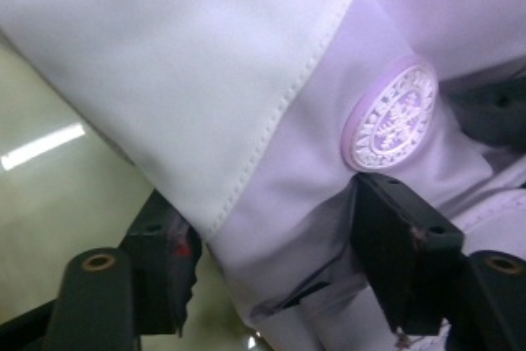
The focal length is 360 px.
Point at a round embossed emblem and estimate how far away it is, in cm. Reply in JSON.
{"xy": [391, 115], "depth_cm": 8.0}
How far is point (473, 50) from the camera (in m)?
0.090
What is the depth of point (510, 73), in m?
0.094
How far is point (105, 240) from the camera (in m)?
0.126
